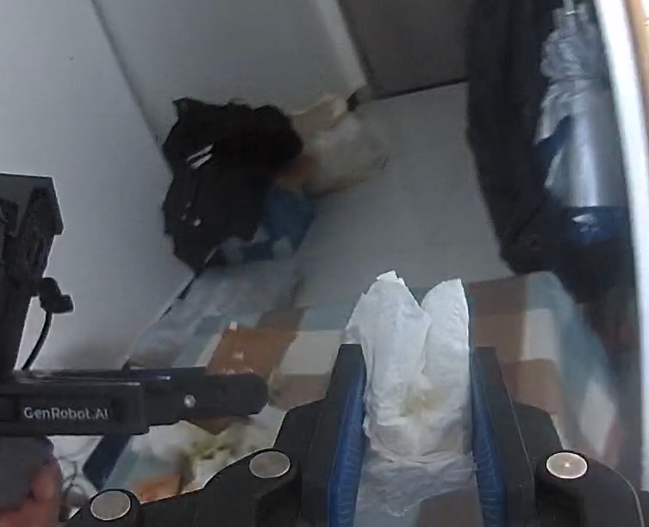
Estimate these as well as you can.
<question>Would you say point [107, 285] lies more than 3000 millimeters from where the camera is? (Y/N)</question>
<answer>N.</answer>
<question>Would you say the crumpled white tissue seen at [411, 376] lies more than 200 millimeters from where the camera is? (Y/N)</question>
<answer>N.</answer>
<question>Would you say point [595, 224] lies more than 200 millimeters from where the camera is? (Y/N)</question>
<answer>Y.</answer>
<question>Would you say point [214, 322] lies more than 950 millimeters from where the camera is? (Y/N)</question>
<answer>Y.</answer>
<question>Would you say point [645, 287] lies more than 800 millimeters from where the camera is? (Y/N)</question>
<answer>N.</answer>
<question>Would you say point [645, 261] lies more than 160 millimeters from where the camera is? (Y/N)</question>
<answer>Y.</answer>
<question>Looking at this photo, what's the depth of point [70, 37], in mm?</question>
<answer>1288 millimeters.</answer>
